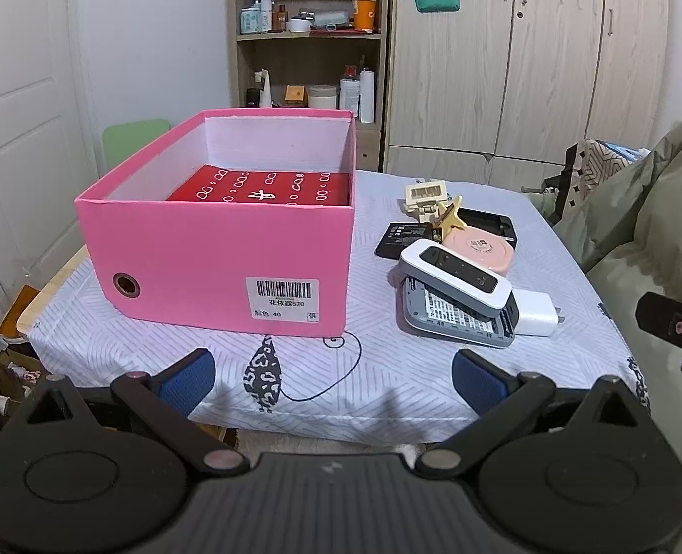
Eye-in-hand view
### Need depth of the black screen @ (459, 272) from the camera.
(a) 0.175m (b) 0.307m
b

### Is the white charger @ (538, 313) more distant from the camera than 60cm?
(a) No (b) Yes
a

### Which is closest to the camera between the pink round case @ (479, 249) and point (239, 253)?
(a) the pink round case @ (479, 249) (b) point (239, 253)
b

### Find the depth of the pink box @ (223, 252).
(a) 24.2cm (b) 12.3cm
a

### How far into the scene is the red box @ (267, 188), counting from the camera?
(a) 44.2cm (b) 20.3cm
a

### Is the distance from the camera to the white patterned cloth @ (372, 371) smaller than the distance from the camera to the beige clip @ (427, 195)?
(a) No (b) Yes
b

